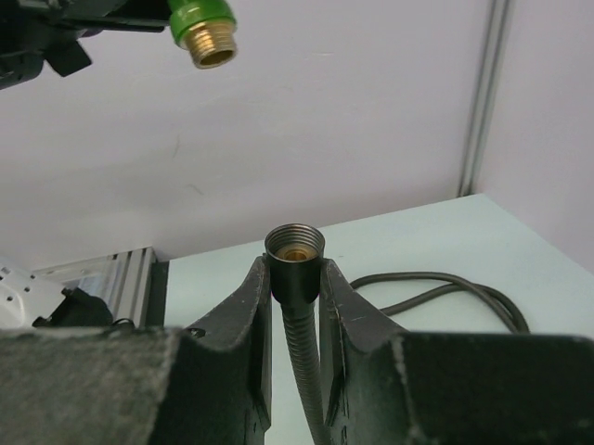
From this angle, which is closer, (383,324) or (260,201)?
(383,324)

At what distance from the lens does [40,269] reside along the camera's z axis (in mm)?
736

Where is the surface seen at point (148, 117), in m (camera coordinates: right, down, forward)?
(-0.266, -0.188, 0.627)

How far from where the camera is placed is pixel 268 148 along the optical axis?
0.707 m

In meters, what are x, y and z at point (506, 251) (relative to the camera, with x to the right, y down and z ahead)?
(0.374, 0.048, 0.656)

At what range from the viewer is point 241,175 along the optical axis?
726mm

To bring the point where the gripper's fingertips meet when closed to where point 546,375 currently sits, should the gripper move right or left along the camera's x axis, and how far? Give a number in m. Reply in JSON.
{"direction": "right", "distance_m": 0.023}

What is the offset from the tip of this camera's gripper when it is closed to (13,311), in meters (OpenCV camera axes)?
(-0.312, 0.078, 0.241)

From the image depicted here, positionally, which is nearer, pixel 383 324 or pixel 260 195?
pixel 383 324

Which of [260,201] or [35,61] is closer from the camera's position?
[35,61]

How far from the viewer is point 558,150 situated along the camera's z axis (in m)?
0.604

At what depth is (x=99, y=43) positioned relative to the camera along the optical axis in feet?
1.804

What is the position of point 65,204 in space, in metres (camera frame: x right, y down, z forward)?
(-0.444, -0.039, 0.678)

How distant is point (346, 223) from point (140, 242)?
435mm

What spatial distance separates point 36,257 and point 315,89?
0.644 meters

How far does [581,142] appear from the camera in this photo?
0.561 m

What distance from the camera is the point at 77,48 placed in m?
0.256

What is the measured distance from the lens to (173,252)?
0.790m

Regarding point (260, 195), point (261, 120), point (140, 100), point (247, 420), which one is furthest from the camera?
point (260, 195)

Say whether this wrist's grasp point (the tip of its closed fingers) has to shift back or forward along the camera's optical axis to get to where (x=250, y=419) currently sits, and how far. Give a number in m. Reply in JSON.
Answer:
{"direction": "back", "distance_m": 0.081}

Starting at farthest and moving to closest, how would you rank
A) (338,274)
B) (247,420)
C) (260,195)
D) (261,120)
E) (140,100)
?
(260,195), (261,120), (140,100), (338,274), (247,420)

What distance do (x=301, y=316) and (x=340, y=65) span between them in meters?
0.604

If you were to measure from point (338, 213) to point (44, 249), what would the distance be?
24.19 inches

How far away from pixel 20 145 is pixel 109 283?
28.0cm

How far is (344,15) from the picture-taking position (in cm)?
60.8

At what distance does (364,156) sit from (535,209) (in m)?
0.342

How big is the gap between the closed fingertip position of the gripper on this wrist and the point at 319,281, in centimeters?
2.2
